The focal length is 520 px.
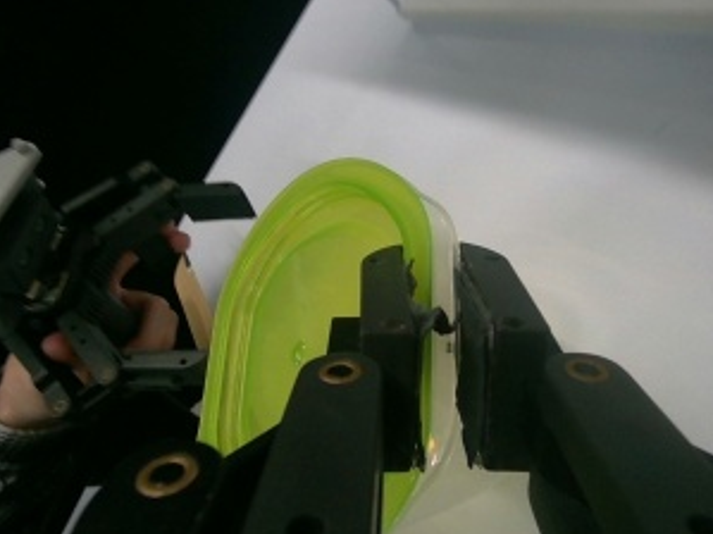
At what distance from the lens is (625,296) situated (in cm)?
15.6

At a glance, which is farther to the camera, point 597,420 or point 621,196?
point 621,196

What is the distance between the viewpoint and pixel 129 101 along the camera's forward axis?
2.897ft

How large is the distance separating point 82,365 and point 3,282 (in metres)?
0.050

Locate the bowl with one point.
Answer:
[296,296]

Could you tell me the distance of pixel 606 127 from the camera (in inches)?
7.16

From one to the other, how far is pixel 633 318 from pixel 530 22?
5.48 inches

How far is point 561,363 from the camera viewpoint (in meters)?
0.071

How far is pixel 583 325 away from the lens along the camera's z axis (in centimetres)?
16.3

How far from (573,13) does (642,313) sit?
0.121m

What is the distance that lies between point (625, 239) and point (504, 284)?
9.6cm

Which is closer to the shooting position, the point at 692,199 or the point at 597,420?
the point at 597,420

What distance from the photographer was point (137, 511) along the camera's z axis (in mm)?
53

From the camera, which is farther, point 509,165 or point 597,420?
point 509,165

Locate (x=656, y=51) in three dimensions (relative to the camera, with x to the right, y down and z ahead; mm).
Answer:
(107, -77, 177)

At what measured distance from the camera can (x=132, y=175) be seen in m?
0.302

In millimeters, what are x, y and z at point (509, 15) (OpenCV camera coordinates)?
(69, -113, 227)

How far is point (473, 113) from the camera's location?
24.0 cm
